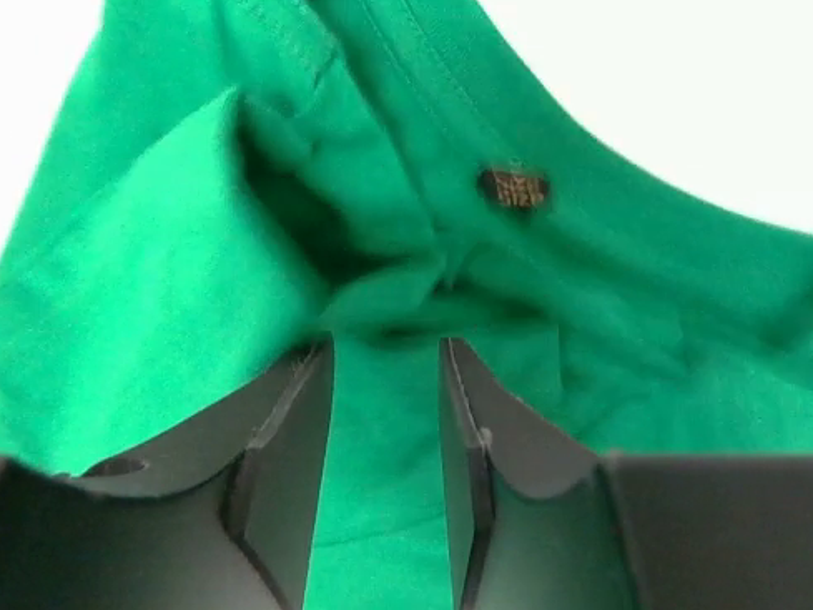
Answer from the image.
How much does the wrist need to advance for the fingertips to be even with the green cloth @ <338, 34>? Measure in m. Roughly 0.060 m.
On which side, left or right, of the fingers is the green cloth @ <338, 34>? Left.
